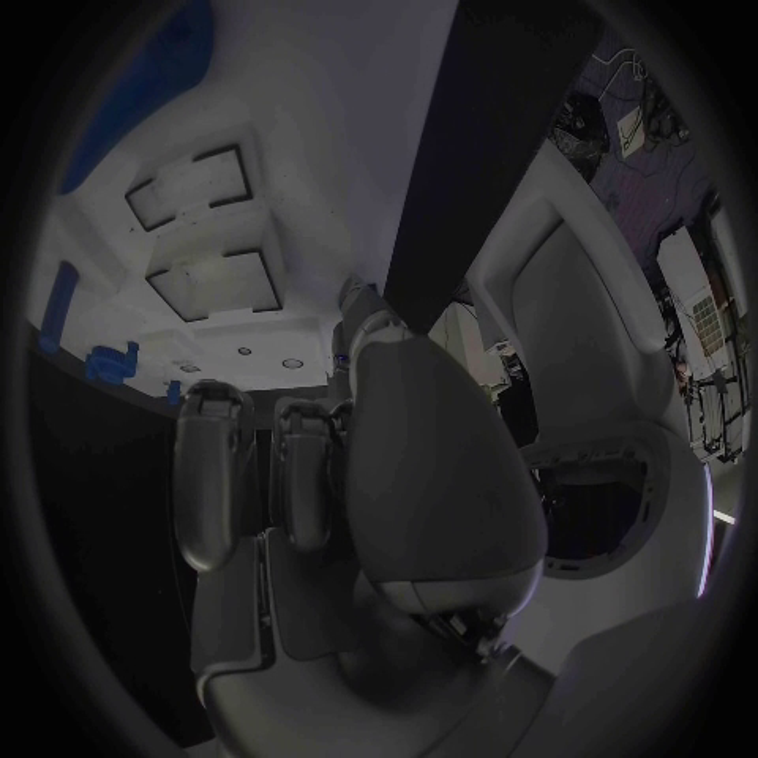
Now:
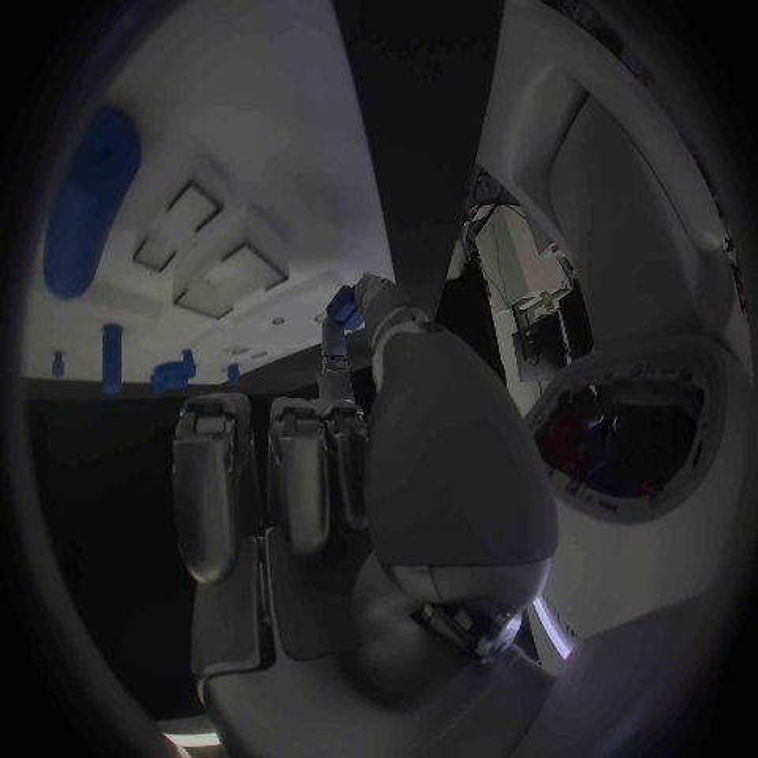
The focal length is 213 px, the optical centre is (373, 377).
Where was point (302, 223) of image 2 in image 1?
[311, 259]
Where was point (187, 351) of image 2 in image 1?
[133, 344]
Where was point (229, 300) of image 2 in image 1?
[206, 307]
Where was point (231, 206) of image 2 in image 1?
[258, 201]
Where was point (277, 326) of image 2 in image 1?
[240, 356]
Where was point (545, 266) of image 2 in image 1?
[488, 362]
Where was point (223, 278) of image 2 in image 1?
[213, 278]
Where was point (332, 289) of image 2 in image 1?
[309, 338]
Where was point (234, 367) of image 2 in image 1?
[177, 384]
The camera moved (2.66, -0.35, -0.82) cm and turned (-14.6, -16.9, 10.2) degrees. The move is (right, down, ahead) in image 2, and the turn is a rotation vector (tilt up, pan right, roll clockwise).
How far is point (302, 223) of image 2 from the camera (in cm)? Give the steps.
Match in image 1: (311, 259)
Lens distortion: too large to triangulate
Depth ≈ 10.9 cm
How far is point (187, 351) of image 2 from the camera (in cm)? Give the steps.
Match in image 1: (133, 344)
Lens distortion: too large to triangulate
Depth ≈ 19.1 cm
